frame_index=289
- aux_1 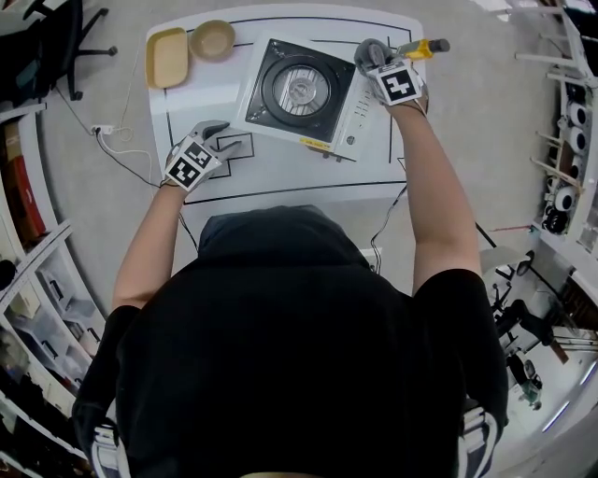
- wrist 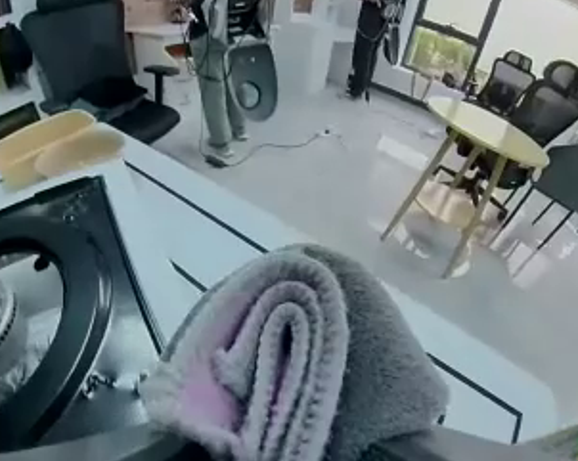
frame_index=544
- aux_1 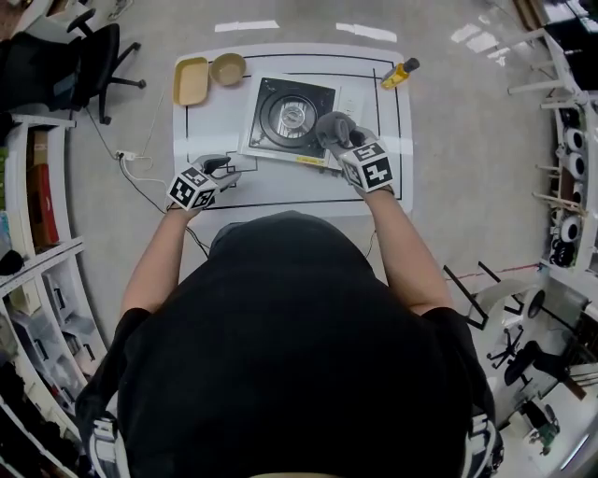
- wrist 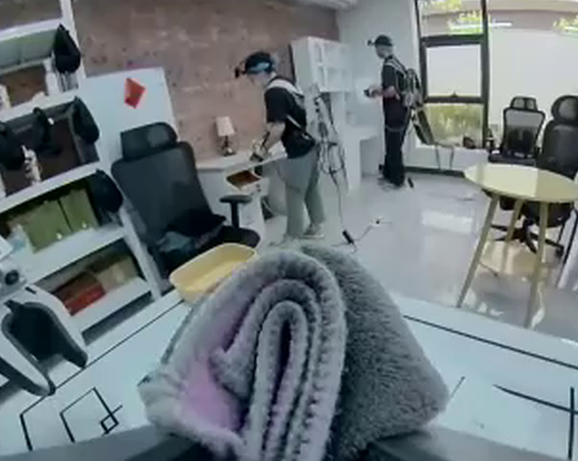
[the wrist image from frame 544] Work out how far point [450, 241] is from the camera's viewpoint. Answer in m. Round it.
2.3 m

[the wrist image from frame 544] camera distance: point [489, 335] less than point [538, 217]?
Yes

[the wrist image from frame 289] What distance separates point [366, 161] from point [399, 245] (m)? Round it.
0.9 m

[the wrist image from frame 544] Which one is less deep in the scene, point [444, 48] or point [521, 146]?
Point [521, 146]

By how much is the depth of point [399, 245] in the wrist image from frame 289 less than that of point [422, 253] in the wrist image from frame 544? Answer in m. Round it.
0.5 m

